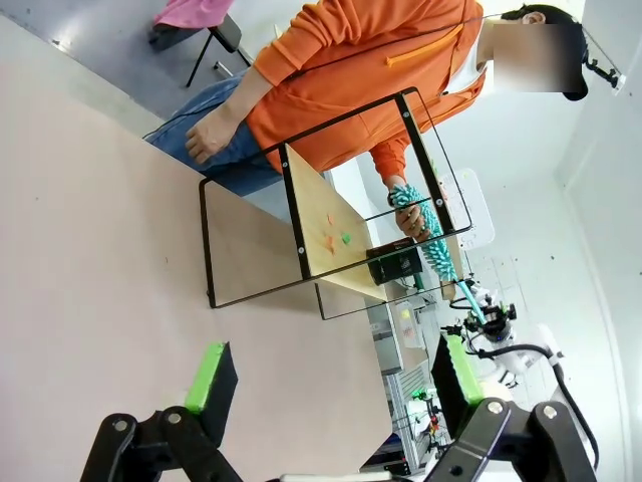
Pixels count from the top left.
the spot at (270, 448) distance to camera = 0.51 m.
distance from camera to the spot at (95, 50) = 1.14 m.
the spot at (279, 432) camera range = 0.55 m.
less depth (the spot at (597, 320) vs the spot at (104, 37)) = The spot at (104, 37).
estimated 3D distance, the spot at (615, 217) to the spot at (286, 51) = 3.67 m.
